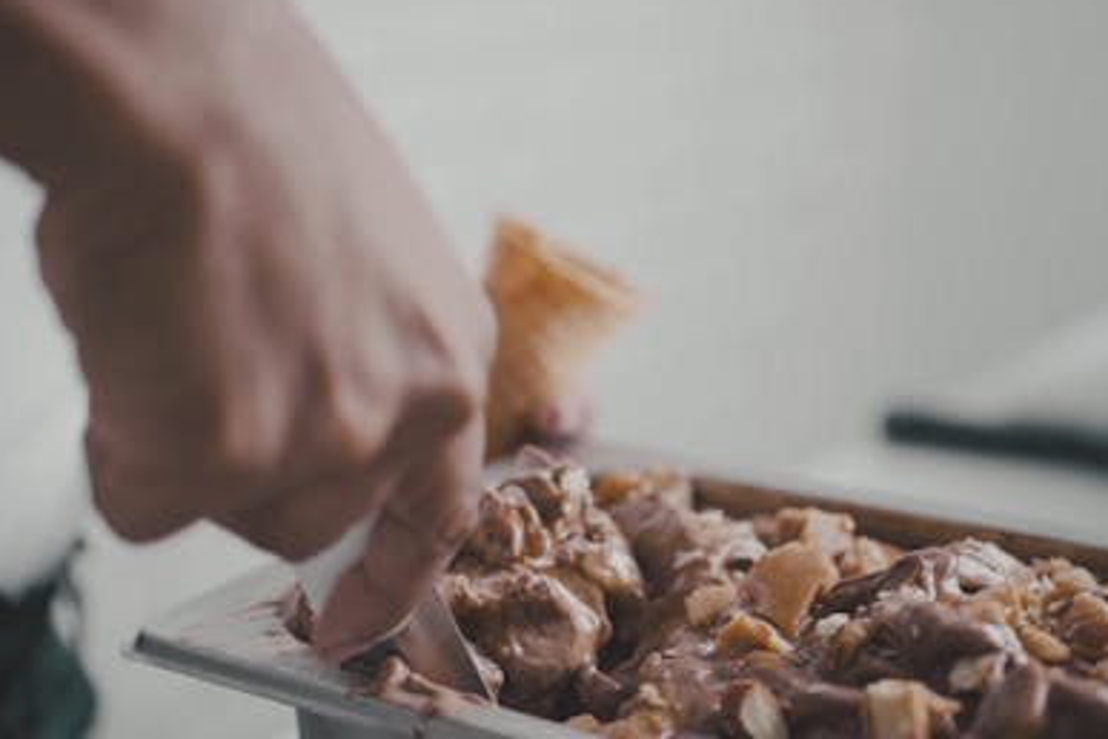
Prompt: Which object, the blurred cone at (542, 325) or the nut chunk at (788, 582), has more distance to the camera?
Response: blurred cone

